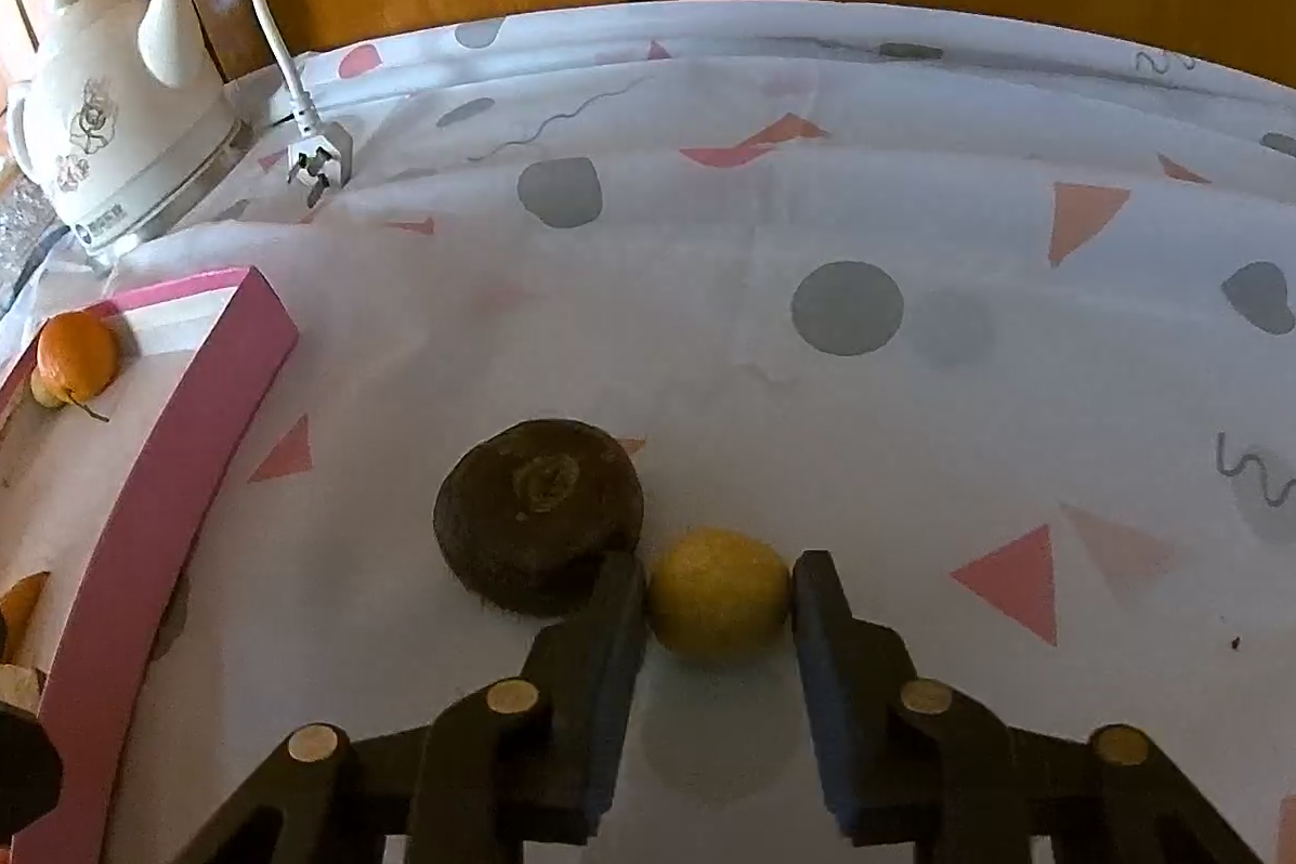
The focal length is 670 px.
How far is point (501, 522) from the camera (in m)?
0.121
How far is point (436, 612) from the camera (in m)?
0.130
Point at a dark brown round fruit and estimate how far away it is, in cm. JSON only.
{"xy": [537, 511], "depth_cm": 12.3}
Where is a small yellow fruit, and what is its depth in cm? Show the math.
Position in the image: (719, 590)
Edge pixels: (718, 527), (718, 662)
Apparent size = 662 - 527 = 135 px
Real size ~ 2.4 cm
Distance = focal length * real size / apparent size = 670 * 2.4 / 135 = 11.9 cm
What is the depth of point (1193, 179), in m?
0.201
